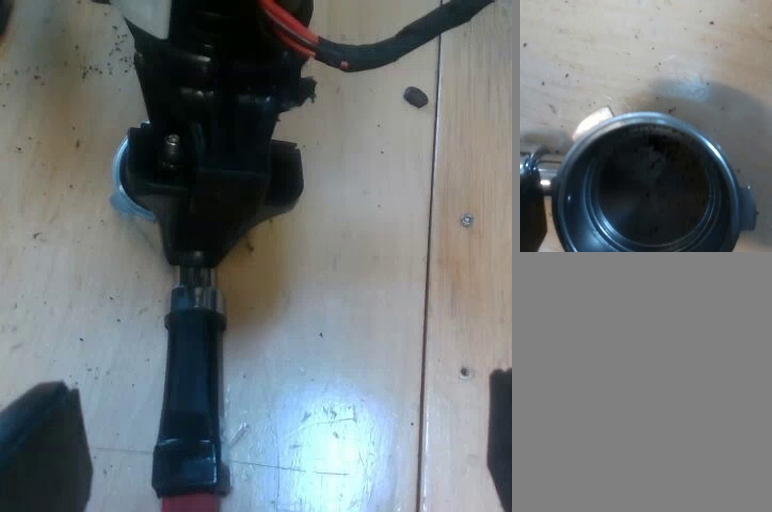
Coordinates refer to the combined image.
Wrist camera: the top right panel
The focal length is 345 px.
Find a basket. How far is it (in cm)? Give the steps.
Location: (647, 119)
Edge pixels: (553, 182), (738, 182)
Apparent size = 738 − 553 = 185 px
True size ≈ 5.6 cm
Depth = focal length × true size ÷ apparent size = 345 × 5.6 ÷ 185 = 10.4 cm
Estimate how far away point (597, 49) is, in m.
0.144
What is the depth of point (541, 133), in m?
0.152
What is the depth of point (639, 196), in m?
0.133
